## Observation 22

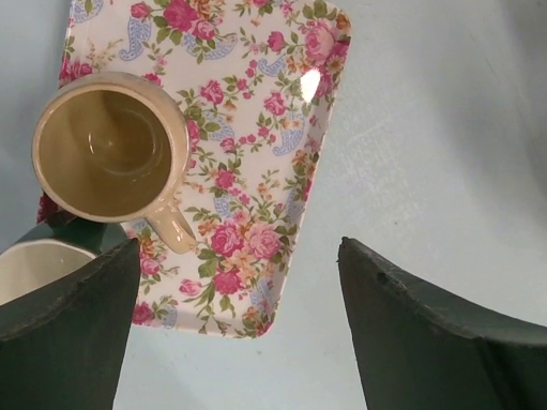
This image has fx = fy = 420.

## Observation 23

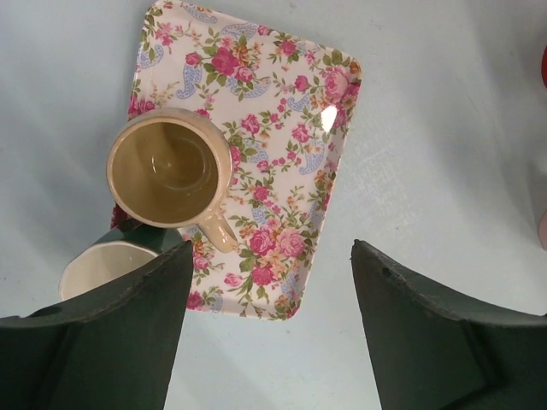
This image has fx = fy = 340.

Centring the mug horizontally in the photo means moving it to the right.
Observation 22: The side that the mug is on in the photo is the left.
